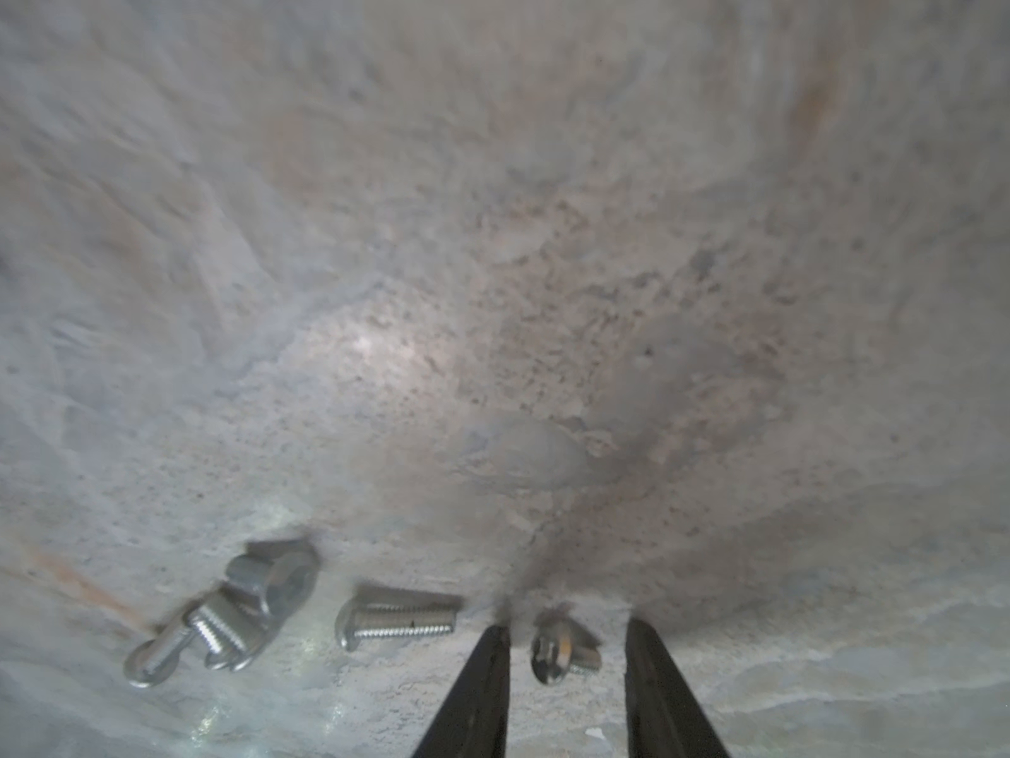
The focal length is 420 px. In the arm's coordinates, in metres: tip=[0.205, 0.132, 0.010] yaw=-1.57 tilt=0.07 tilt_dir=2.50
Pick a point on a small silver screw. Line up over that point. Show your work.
Small silver screw: at (365, 622)
Going straight down, the gripper lands at: (569, 644)
Error right in the image ≈ -0.043 m
Error up in the image ≈ 0.009 m
Image right, in the arm's axes = (cos(yaw), sin(yaw)) = (cos(-1.57), sin(-1.57)) = (0.001, -1.000)
Image up, in the arm's axes = (-sin(yaw), cos(yaw)) = (1.000, 0.001)
Move = error right × image right + error up × image up = -0.043 × (0.001, -1.000) + 0.009 × (1.000, 0.001) = (0.009, 0.043) m
New position = tip + move = (0.205, 0.132) + (0.009, 0.043) = (0.214, 0.175) m
Distance to move = √(0.009² + 0.043²) = 0.044 m
Lined up already (within 0.02 m)? 0.044 ≥ 0.02, so no
